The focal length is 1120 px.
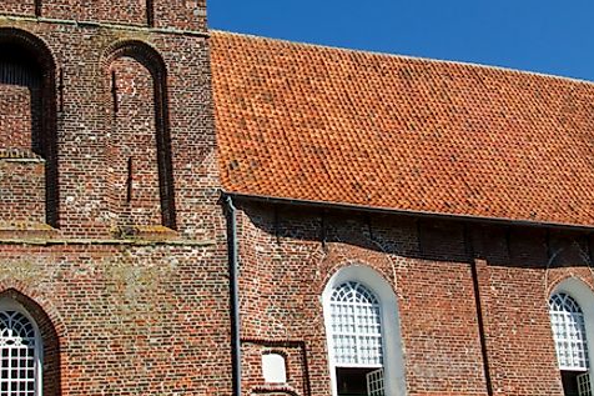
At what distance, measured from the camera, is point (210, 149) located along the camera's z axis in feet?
64.8

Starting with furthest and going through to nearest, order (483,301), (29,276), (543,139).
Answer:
1. (543,139)
2. (483,301)
3. (29,276)

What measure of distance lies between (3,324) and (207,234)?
368 centimetres

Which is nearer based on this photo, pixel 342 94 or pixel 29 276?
pixel 29 276

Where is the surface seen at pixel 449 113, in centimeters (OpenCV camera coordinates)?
(348, -194, 2558)

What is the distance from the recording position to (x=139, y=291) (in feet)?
60.2

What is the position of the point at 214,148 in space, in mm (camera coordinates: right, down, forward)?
(-1468, -885, 19803)

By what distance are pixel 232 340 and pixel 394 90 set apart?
9.00 metres

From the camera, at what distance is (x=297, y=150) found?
71.5ft

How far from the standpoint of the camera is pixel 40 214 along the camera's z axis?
18316mm

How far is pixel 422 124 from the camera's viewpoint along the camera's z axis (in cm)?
2466

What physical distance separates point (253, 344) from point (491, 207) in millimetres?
6086

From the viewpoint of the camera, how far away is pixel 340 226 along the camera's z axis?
20.7 metres

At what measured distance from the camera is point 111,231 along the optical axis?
18.5 metres

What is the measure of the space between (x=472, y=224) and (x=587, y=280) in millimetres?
3010

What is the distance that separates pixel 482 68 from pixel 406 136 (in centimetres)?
511

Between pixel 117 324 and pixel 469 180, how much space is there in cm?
857

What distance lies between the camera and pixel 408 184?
2212cm

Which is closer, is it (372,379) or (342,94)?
(372,379)

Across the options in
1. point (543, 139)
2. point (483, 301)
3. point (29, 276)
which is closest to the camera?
point (29, 276)

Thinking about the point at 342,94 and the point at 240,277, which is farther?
the point at 342,94

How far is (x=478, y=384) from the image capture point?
20.8 metres

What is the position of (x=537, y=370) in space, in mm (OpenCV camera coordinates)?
(4598, 3290, 21723)
